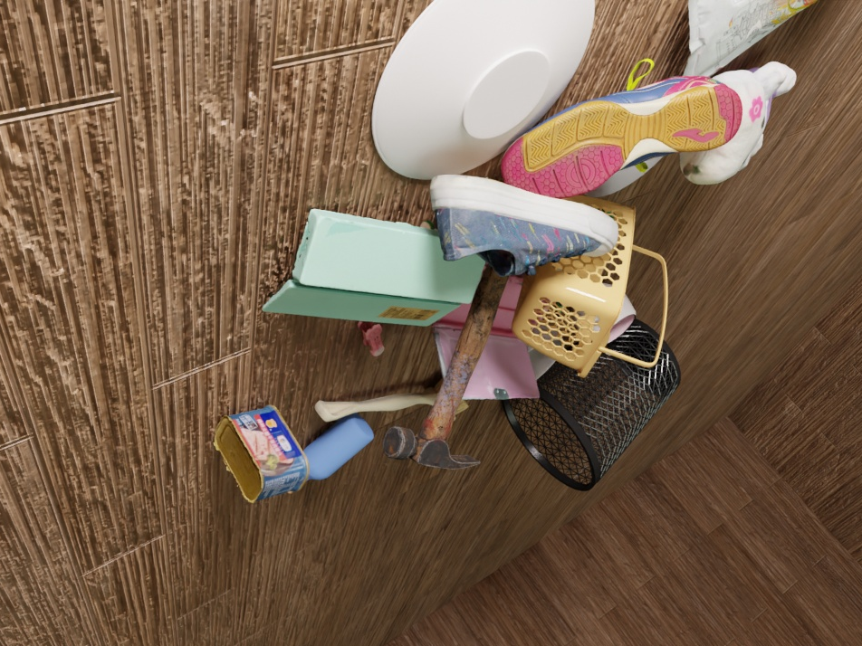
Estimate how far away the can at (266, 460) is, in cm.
88.3
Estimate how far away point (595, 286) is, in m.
0.881
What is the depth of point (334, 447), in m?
1.042
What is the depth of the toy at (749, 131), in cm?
95.4
